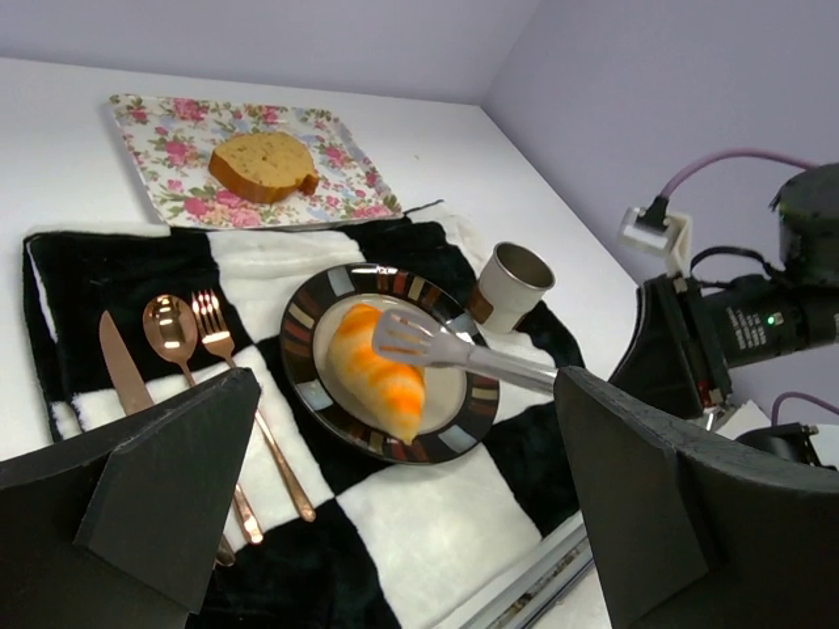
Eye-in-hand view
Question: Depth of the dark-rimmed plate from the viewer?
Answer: 0.498m.

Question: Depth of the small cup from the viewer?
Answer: 0.538m.

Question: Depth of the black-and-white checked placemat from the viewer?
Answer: 0.395m.

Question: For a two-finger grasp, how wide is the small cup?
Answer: 0.071m.

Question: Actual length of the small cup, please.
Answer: 0.101m.

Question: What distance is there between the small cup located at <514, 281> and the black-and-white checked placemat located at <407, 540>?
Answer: 0.278m.

